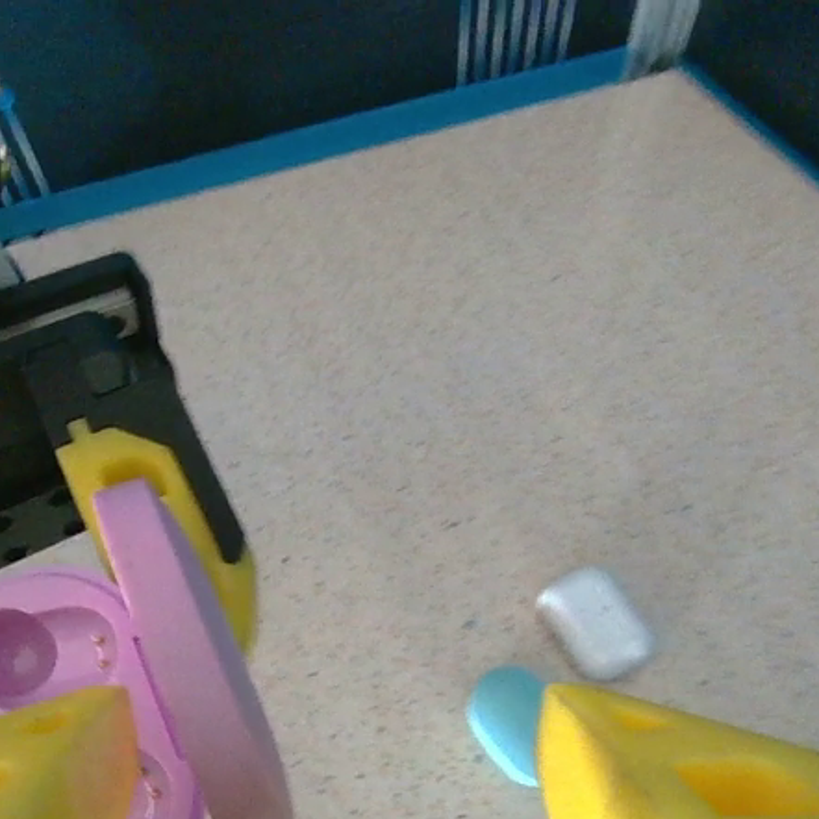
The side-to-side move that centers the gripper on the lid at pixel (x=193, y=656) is 18 millimeters to the left.
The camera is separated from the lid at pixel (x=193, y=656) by 94 millimeters.
